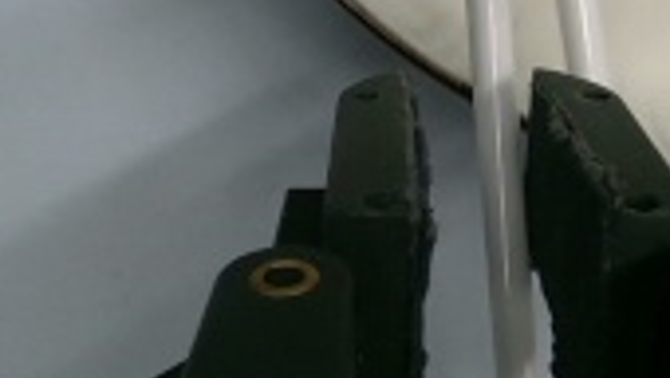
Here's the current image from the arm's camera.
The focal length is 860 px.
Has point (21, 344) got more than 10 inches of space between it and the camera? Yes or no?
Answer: No
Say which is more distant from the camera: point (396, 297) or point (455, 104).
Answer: point (455, 104)
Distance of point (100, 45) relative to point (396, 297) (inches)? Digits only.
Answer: 3.7
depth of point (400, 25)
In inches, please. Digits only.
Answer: 4.9
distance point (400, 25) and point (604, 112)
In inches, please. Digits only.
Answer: 1.8
